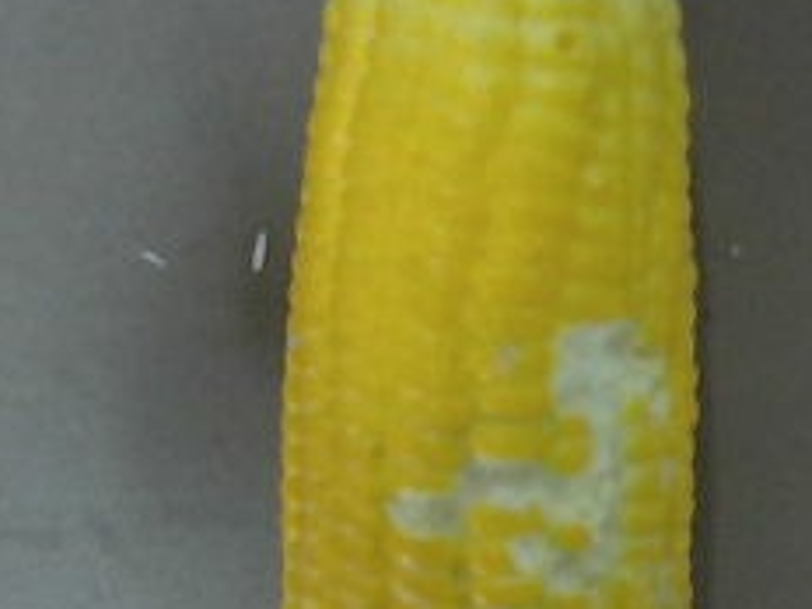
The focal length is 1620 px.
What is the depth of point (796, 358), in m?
0.211
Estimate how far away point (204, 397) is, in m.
0.210
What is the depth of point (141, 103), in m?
0.195
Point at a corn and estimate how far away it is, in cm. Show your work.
Location: (488, 383)
Opposite edges: (285, 449), (691, 449)
Size in the image = 691 − 285 = 406 px
Real size ≈ 4.4 cm
Distance = focal length × real size / size in the image = 1620 × 4.4 / 406 = 17.6 cm
